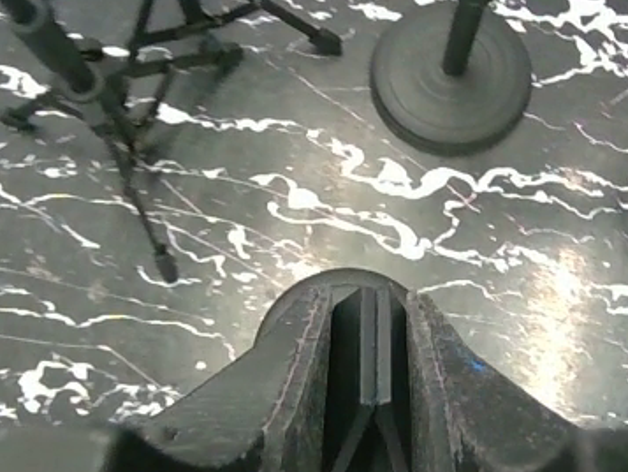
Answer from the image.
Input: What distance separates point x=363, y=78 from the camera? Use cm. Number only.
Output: 46.9
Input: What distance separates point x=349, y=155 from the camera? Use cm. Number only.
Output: 45.7
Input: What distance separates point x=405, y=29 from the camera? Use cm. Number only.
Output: 45.8
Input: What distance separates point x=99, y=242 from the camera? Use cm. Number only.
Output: 45.6
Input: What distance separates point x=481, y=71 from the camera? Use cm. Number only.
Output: 44.5
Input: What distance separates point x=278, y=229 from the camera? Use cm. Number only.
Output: 44.9
